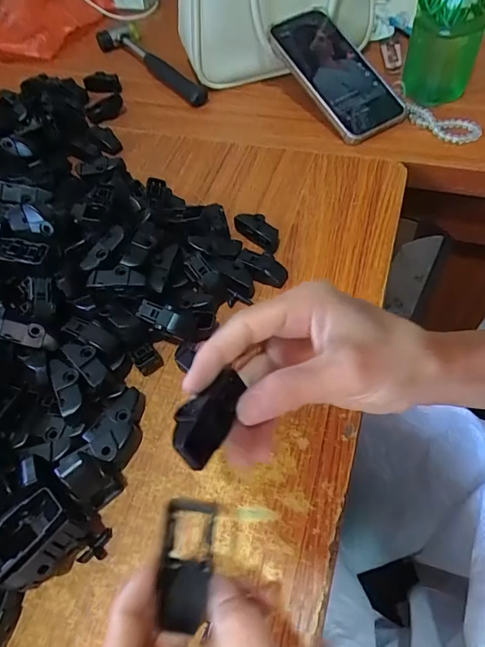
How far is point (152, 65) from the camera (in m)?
0.579
